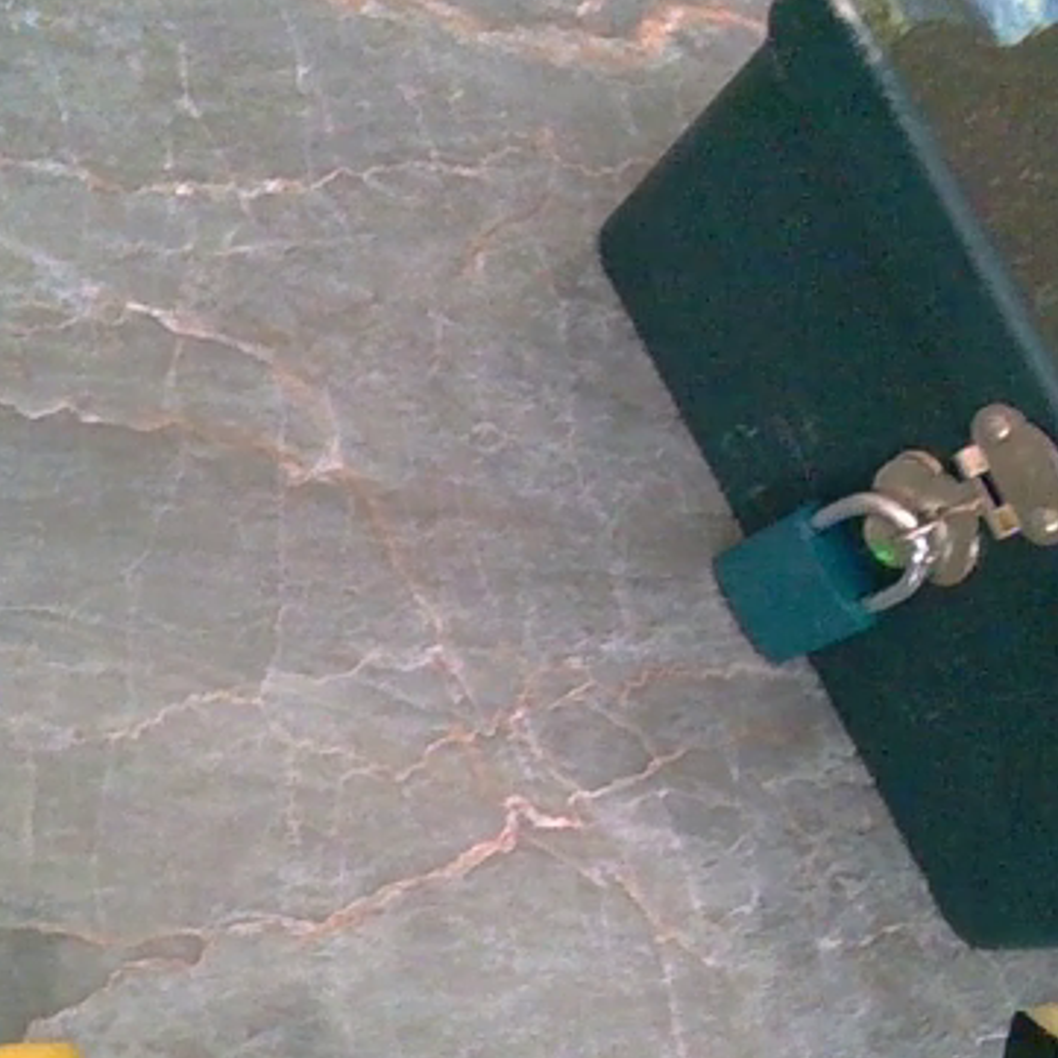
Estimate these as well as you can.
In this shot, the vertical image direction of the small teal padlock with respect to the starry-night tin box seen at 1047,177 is down.
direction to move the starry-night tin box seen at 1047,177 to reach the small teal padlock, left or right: left
